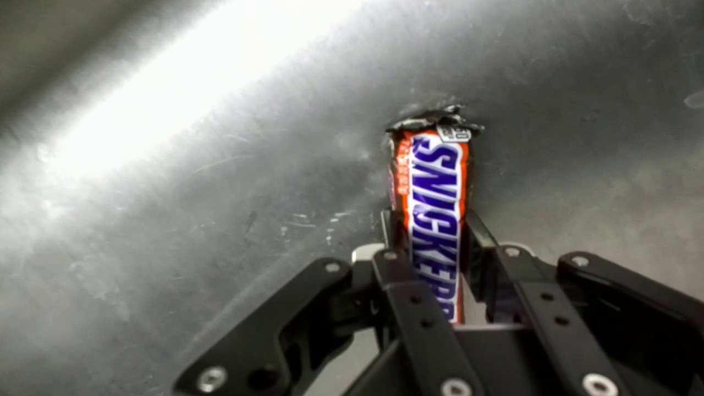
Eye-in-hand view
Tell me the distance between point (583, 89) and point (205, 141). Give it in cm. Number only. 15.3
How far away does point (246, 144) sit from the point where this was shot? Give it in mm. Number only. 170
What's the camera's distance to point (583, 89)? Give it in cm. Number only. 15.3
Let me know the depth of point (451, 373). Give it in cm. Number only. 7.2
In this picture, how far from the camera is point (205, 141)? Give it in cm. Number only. 17.0
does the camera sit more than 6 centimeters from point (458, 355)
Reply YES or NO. YES.
